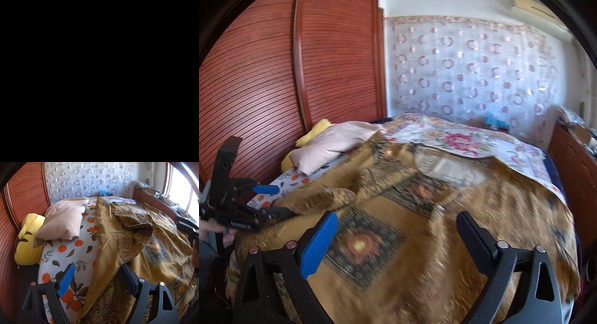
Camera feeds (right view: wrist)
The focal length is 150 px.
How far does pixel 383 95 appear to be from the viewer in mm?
1274

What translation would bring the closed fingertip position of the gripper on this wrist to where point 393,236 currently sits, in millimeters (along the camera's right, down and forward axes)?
(-6, 58, 75)

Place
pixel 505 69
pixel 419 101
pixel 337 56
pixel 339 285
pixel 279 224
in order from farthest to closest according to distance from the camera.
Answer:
pixel 419 101
pixel 505 69
pixel 337 56
pixel 279 224
pixel 339 285

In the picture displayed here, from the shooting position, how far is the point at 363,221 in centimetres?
22.5

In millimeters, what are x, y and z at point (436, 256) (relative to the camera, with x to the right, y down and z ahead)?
(51, 111, 172)

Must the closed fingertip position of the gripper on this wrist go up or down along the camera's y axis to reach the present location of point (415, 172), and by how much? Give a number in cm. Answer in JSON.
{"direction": "up", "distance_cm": 3.1}

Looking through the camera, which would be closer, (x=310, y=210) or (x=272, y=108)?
(x=310, y=210)

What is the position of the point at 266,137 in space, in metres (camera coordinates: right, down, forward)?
(-0.643, -0.159, 0.549)

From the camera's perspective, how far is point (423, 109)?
200.4 cm

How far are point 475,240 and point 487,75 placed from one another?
199.6cm

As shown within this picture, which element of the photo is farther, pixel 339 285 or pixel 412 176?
pixel 412 176

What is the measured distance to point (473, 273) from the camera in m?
0.140

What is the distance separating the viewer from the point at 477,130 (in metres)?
1.132

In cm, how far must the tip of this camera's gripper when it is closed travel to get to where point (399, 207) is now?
12.0

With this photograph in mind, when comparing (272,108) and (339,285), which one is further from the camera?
(272,108)

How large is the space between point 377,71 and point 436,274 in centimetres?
134.0

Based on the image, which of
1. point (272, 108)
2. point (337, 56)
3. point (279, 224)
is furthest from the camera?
point (337, 56)

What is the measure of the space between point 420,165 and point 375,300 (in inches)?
10.73

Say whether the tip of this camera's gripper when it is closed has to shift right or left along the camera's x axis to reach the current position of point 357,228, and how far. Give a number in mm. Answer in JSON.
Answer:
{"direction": "left", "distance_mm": 60}

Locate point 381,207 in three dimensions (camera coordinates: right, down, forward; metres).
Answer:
(-0.026, 0.062, 0.247)

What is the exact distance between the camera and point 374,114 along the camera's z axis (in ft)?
4.105

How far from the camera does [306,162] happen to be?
311 millimetres

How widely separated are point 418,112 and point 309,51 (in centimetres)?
171.0

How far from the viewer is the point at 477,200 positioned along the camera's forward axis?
248mm

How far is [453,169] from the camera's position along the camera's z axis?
32.2 centimetres

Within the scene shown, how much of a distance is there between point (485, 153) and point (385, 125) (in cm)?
72.1

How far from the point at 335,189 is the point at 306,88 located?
705mm
